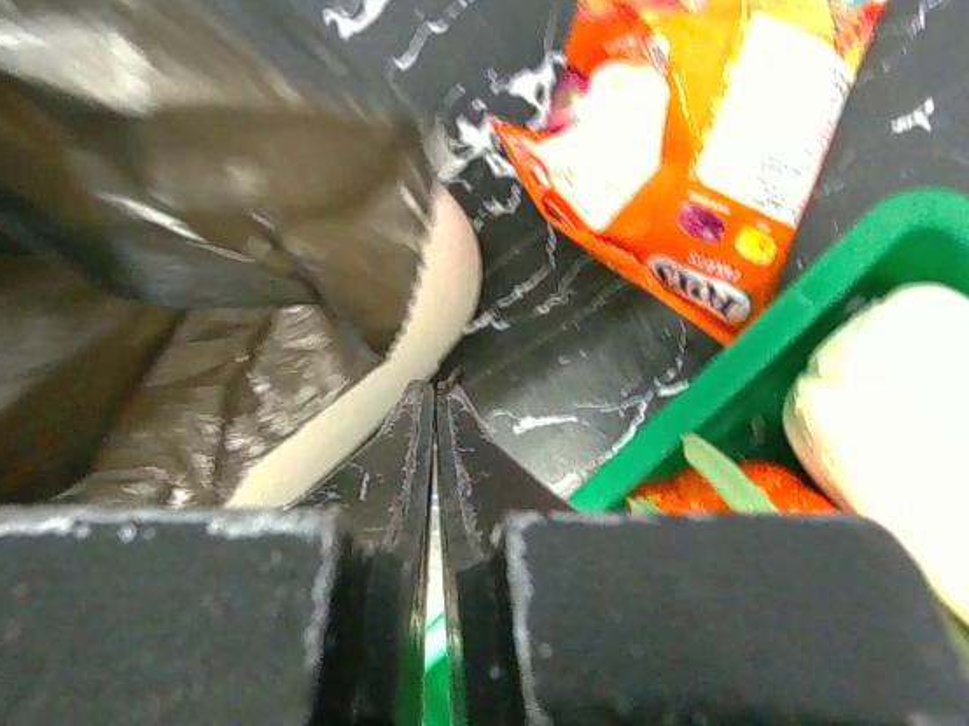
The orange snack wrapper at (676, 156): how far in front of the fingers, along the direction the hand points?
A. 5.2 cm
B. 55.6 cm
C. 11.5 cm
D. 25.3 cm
C.
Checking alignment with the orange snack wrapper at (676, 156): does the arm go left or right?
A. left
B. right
B.
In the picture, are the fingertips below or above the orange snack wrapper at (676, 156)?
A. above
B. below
B.
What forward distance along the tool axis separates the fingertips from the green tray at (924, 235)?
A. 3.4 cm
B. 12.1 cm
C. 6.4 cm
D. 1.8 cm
C.
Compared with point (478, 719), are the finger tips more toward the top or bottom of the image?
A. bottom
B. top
B.
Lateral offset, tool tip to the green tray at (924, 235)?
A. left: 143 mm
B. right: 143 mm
B.
